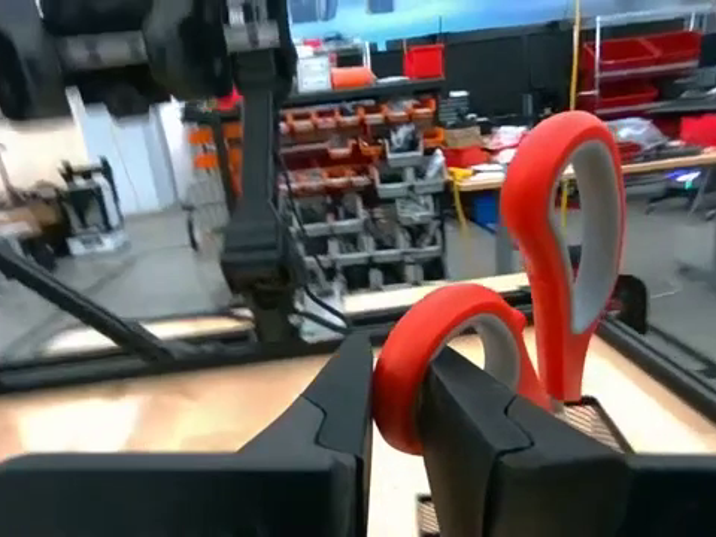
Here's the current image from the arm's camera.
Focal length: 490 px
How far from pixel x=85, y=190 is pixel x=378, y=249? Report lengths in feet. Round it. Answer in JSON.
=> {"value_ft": 14}
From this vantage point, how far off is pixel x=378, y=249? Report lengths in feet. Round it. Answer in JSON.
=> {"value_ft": 7}
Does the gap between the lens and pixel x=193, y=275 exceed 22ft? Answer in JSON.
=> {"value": false}
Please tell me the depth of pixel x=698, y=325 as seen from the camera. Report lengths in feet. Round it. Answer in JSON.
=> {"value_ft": 7}
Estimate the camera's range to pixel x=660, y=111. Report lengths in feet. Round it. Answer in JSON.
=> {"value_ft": 14}
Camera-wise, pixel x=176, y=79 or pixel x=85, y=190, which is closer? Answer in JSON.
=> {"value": "pixel x=176, y=79"}
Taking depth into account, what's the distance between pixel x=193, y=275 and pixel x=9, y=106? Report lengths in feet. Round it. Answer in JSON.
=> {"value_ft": 12}
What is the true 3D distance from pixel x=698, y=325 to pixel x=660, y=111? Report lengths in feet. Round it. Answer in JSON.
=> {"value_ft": 9}
